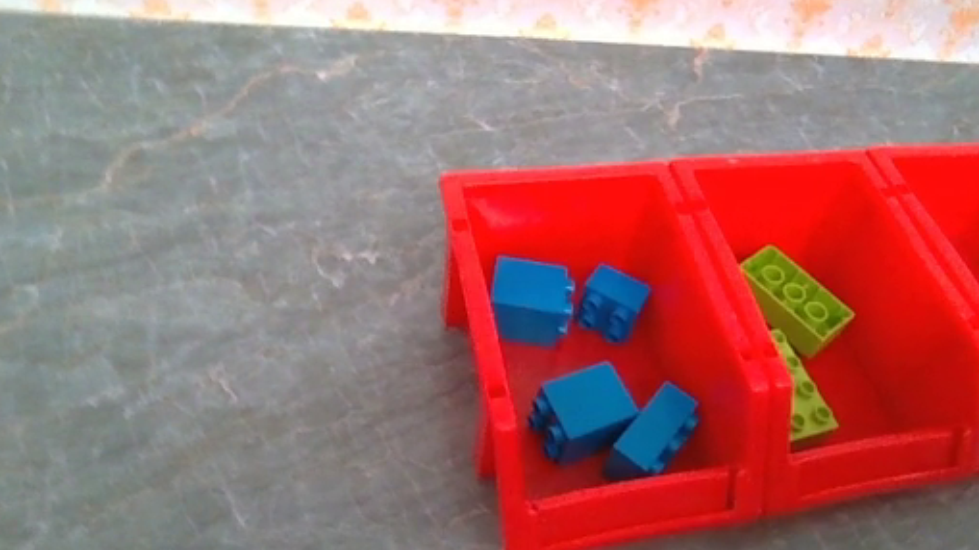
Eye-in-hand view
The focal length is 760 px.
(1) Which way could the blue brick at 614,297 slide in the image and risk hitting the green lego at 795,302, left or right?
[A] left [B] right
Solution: B
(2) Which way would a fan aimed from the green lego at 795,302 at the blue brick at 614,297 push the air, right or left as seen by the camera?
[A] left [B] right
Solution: A
